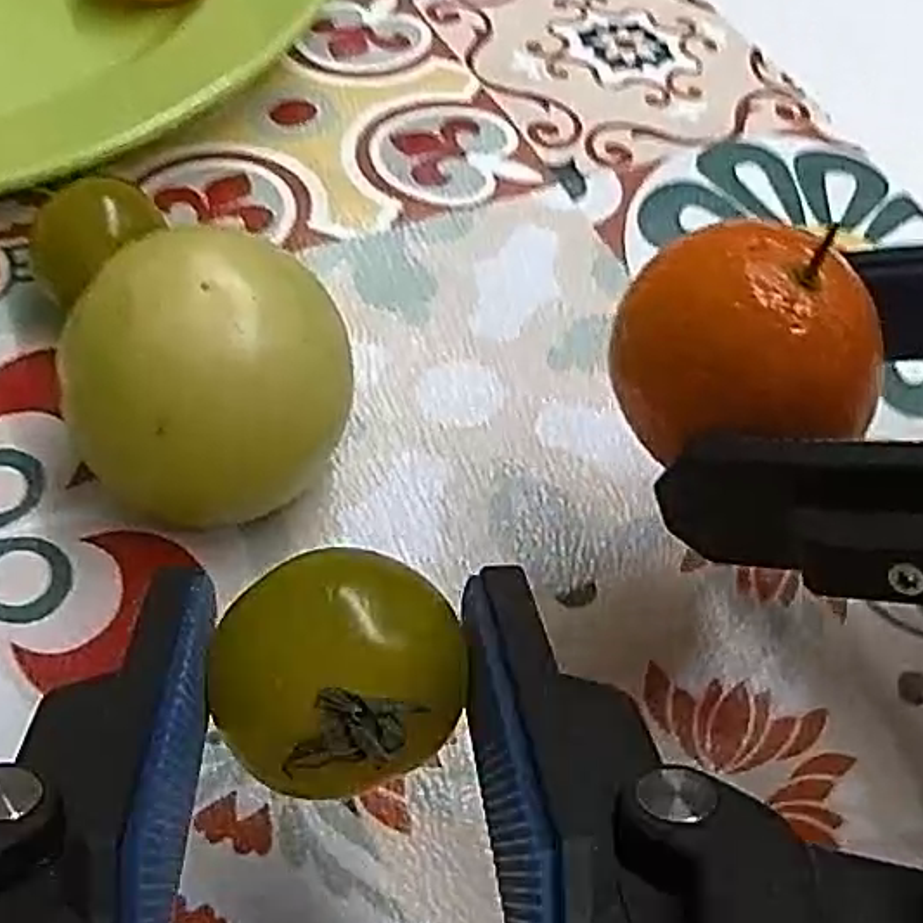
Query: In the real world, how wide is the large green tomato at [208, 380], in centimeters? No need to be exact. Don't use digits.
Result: five centimetres
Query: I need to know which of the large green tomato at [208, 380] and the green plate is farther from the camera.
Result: the green plate
